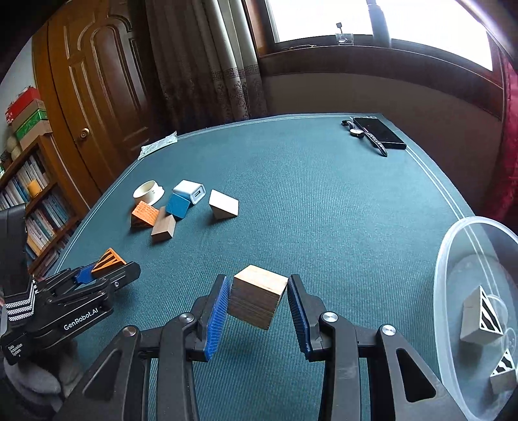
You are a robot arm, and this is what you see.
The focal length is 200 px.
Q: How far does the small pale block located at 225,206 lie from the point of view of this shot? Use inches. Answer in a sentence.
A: From where the picture was taken, the small pale block located at 225,206 is about 9.6 inches away.
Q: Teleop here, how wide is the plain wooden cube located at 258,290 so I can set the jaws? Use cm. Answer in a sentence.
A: The real width of the plain wooden cube located at 258,290 is roughly 2.9 centimeters.
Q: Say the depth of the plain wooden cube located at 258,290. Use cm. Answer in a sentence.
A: Relative to the camera, the plain wooden cube located at 258,290 sits at a depth of 11.0 centimeters.
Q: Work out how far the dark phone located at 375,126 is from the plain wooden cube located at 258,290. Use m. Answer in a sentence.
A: The distance separating the dark phone located at 375,126 and the plain wooden cube located at 258,290 is roughly 0.453 meters.
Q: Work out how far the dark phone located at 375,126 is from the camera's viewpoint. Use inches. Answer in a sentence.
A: The dark phone located at 375,126 is at a depth of 14.2 inches.
